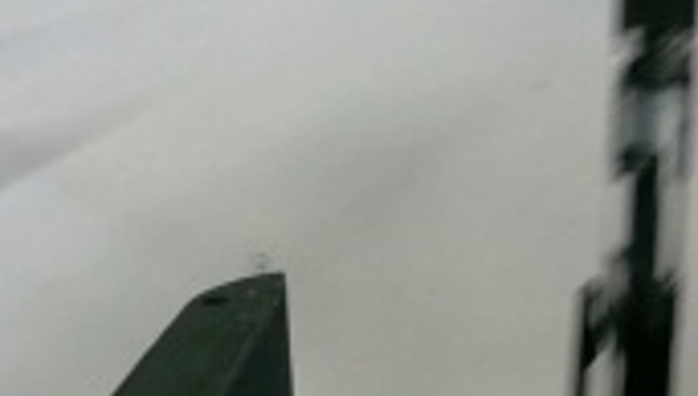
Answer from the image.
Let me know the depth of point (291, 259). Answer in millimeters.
265 millimeters.
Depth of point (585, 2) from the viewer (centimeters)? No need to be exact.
43 centimeters.
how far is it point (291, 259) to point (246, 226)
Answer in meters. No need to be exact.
0.02 meters.
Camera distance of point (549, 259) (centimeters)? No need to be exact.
28 centimeters.
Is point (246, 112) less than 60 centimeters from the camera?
Yes.
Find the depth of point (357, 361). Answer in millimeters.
237 millimeters.
